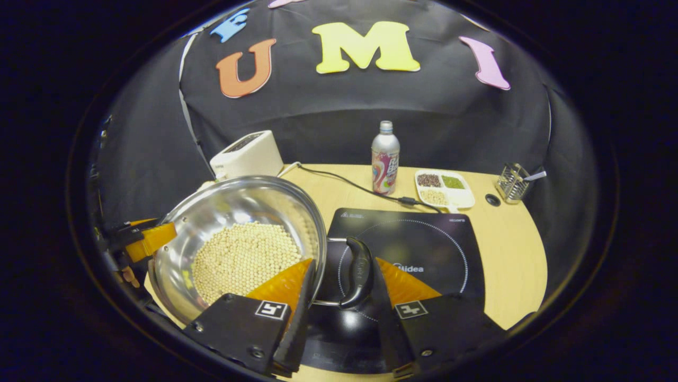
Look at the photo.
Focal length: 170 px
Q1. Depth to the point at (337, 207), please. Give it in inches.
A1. 16.5 inches

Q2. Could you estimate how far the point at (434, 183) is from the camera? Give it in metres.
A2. 0.431 metres

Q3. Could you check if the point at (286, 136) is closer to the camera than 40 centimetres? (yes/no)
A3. No

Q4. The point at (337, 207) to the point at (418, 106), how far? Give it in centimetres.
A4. 47.9 centimetres

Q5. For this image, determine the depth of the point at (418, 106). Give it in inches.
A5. 18.8 inches

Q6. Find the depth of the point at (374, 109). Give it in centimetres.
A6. 52.6 centimetres

